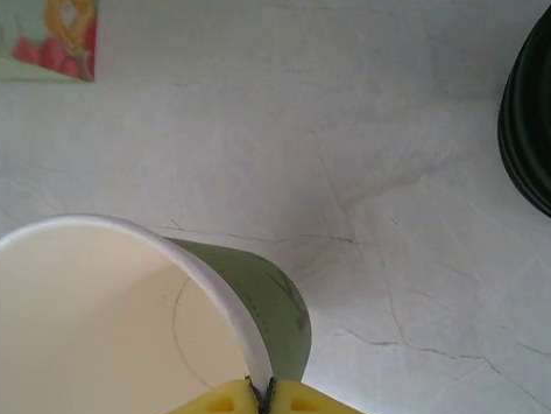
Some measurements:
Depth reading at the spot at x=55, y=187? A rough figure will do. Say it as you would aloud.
twenty-eight centimetres
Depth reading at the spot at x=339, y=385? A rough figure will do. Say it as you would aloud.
twenty-three centimetres
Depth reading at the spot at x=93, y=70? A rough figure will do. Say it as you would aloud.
twenty-seven centimetres
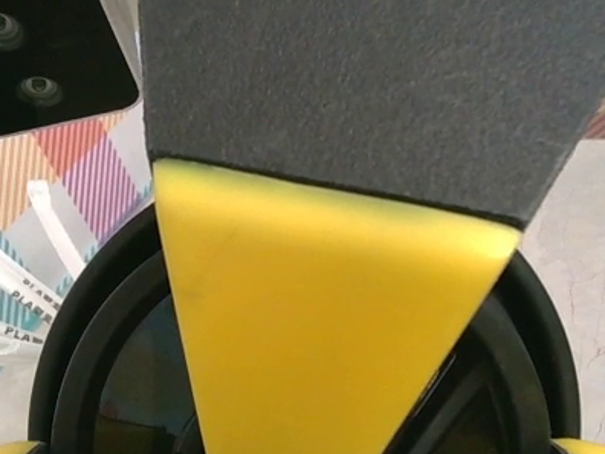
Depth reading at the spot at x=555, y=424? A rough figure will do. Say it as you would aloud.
nine centimetres
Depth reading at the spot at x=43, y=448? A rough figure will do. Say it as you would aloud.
nine centimetres
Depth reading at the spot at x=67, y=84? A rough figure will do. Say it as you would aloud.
thirteen centimetres
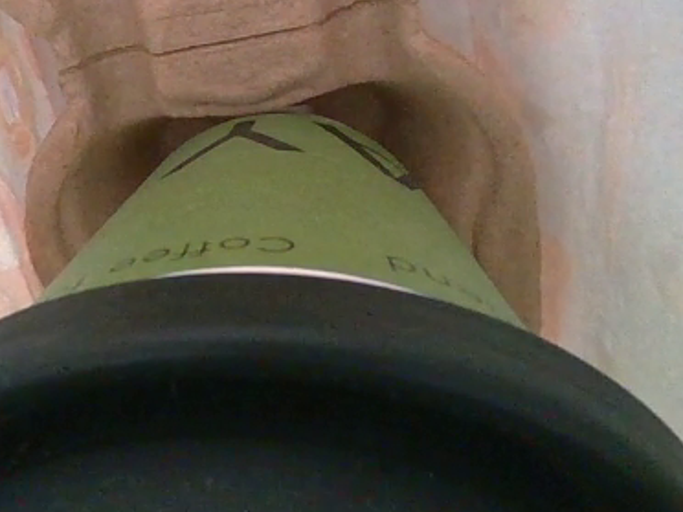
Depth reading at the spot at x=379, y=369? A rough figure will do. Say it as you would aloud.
five centimetres
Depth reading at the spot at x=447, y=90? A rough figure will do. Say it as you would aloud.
fourteen centimetres
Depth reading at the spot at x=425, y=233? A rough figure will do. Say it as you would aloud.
nine centimetres
